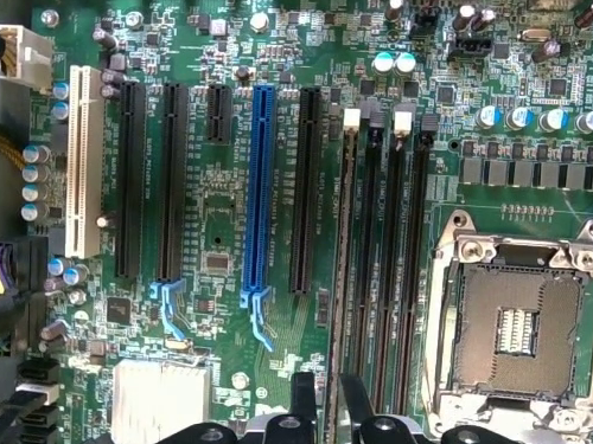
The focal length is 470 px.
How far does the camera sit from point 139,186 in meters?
0.21

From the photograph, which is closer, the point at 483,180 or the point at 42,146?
the point at 483,180

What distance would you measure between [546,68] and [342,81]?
8.6cm

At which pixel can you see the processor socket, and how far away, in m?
(516,330), 0.206 m

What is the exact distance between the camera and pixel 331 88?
206 mm

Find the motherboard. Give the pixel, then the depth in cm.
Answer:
[208,242], 21.8 cm

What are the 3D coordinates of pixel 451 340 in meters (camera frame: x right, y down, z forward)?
(0.069, 0.053, 0.209)

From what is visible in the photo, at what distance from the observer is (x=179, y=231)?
21.6 cm

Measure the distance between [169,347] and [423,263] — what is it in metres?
0.12

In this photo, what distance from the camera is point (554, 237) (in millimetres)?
202

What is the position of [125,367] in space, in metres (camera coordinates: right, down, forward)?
(-0.079, 0.067, 0.215)

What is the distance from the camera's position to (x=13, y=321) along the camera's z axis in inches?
6.85

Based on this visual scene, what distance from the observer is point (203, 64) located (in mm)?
211

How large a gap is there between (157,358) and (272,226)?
8.6cm

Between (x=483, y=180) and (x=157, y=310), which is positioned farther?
(x=157, y=310)

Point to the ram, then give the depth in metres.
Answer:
(336, 277), 0.211 metres

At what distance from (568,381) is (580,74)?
133 mm

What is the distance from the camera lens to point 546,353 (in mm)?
205

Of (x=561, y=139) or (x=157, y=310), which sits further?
(x=157, y=310)

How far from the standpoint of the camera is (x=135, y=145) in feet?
0.69
